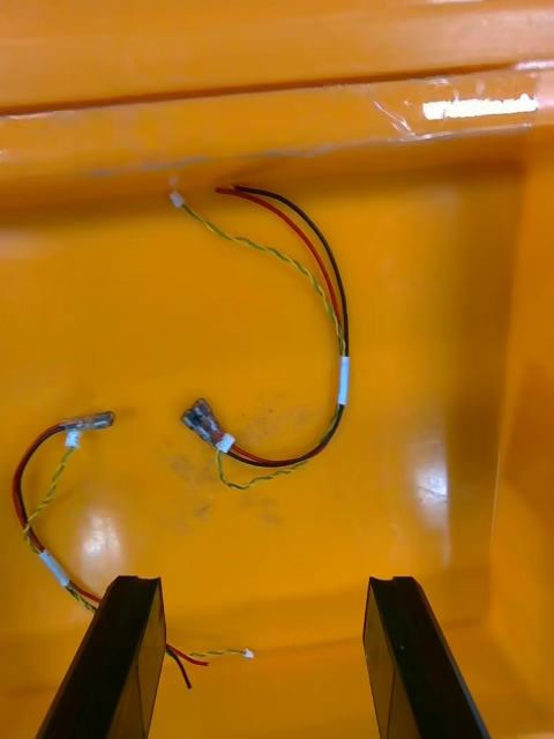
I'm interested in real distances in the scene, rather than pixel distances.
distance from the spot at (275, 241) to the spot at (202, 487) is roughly 0.127 meters
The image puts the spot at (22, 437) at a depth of 0.214 meters.
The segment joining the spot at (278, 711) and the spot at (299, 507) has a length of 0.119 meters.
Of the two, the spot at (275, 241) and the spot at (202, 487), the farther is the spot at (202, 487).
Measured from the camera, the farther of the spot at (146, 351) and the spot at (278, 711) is the spot at (278, 711).
